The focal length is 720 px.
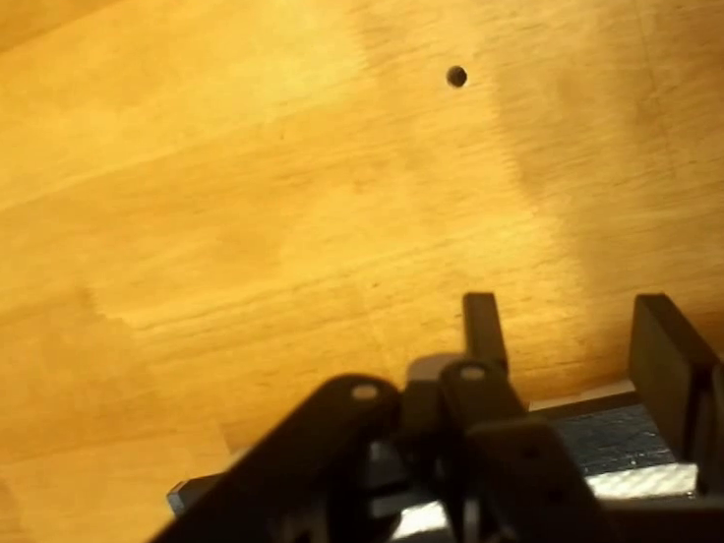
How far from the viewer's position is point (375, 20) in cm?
32.3

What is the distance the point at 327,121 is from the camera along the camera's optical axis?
1.138 ft

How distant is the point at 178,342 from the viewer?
1.377 feet

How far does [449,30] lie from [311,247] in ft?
0.41

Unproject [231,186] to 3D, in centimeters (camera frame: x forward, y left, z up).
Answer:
(37.7, 6.5, 4.3)

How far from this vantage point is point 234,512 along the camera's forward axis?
94 mm

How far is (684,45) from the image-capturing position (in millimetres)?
277

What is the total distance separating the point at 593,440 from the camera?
279mm

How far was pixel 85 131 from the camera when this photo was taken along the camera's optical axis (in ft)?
1.32

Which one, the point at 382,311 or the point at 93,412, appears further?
the point at 93,412

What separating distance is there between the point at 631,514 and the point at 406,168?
0.856ft

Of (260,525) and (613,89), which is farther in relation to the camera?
(613,89)

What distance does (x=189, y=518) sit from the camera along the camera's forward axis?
0.307 ft

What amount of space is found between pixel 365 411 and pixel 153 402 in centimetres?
35.2

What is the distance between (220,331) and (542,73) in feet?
0.72

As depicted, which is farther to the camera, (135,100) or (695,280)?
(135,100)

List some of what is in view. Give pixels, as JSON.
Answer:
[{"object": "rope", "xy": [643, 480]}]

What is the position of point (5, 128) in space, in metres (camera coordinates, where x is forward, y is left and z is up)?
(0.422, 0.195, 0.079)
